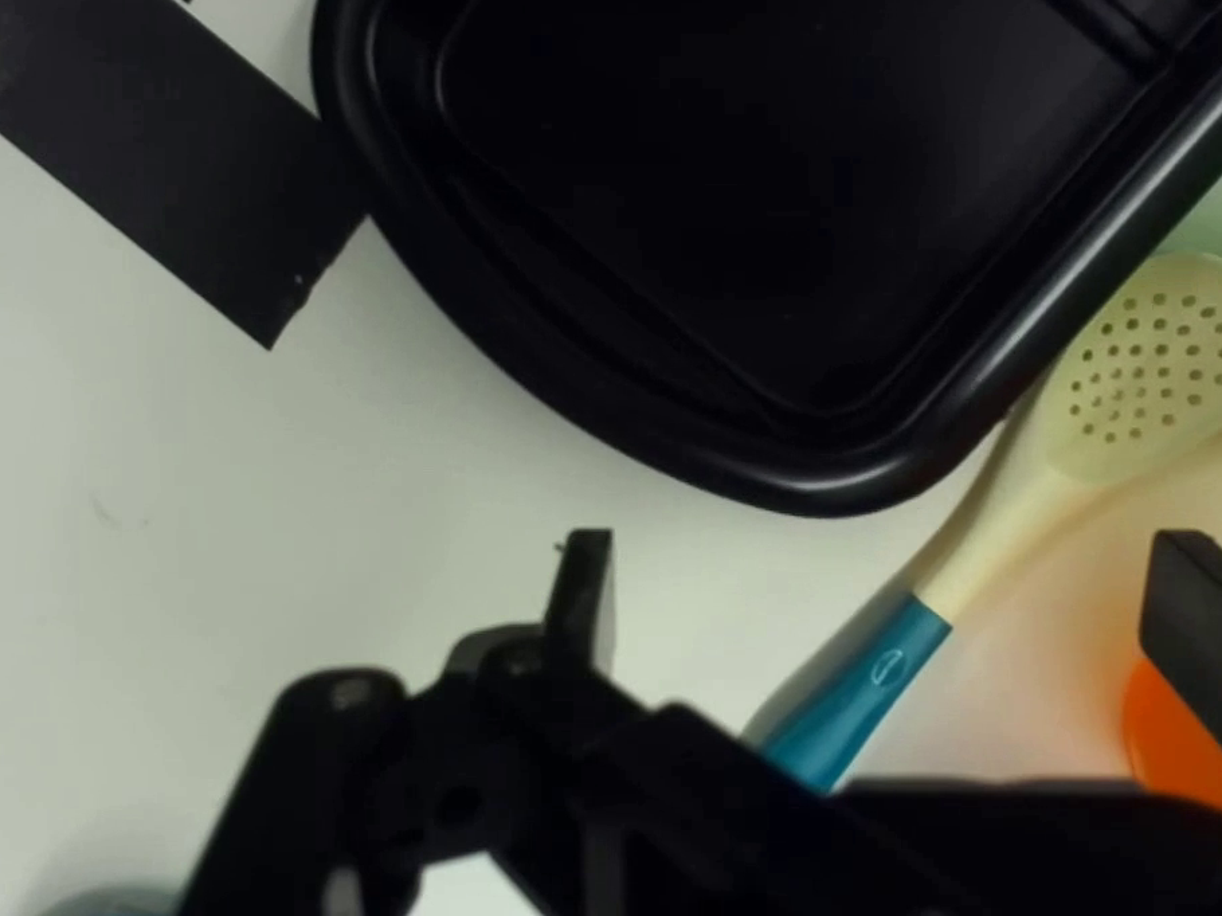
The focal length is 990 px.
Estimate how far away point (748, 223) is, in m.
0.210
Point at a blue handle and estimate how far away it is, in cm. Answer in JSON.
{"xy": [815, 743], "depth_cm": 22.8}
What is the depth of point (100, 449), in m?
0.237
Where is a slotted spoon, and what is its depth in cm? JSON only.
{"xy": [1179, 360], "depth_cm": 20.7}
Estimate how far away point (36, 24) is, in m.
0.220
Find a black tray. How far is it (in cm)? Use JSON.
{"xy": [779, 179], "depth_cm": 20.8}
